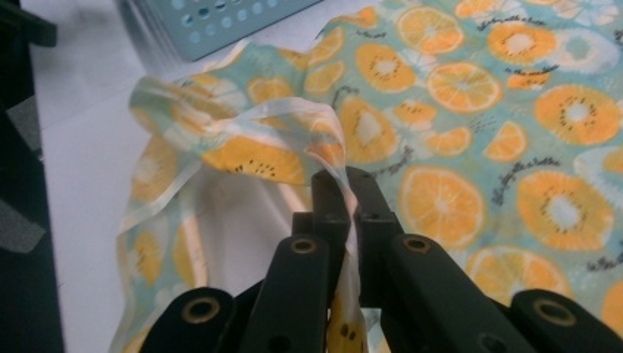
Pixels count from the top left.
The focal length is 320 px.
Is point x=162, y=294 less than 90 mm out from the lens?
Nope

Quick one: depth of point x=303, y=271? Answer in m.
0.065

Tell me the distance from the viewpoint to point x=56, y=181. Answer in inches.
9.3

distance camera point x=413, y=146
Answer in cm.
19.9

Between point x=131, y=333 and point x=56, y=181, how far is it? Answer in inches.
5.5

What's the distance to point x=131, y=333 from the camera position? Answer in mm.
170

